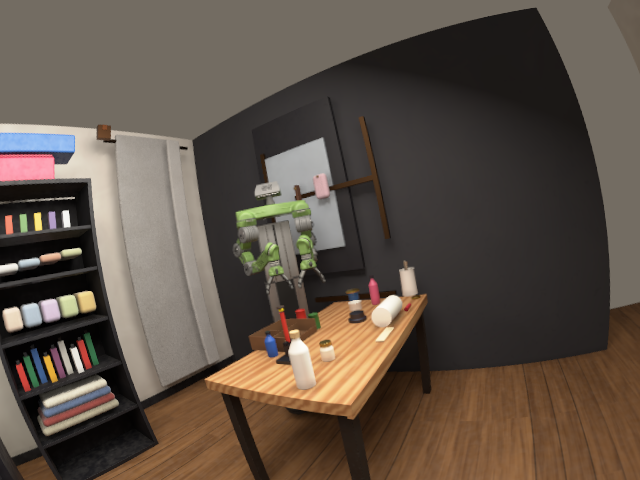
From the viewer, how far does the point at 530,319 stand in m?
1.831

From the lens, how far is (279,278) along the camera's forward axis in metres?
2.252

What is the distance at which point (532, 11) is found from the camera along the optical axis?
4.864 ft

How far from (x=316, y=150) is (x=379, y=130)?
1.773 feet

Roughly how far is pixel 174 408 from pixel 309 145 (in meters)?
2.620

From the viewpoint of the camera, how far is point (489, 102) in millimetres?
1817

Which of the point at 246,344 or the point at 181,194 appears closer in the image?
the point at 181,194

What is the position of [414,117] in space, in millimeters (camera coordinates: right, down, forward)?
(713, -925, 2110)

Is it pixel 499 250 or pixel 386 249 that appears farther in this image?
pixel 386 249

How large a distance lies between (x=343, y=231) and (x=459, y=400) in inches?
60.90

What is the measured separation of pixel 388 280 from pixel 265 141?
1654mm

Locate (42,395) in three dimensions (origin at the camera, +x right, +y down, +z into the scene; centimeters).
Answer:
(-177.9, 99.7, 119.8)

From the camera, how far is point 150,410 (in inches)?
87.04

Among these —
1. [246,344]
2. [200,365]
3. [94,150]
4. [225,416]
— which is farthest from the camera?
[246,344]

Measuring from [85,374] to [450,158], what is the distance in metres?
2.895

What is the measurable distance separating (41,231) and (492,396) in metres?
3.078

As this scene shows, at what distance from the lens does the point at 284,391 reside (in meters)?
1.017

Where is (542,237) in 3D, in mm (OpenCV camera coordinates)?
(1558, -18, 1751)

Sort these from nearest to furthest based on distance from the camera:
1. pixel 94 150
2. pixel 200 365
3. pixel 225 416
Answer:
pixel 225 416, pixel 94 150, pixel 200 365

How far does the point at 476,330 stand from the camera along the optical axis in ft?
6.715

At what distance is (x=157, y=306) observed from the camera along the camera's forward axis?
2.437m

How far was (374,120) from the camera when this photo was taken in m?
2.266

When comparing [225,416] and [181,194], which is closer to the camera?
[225,416]
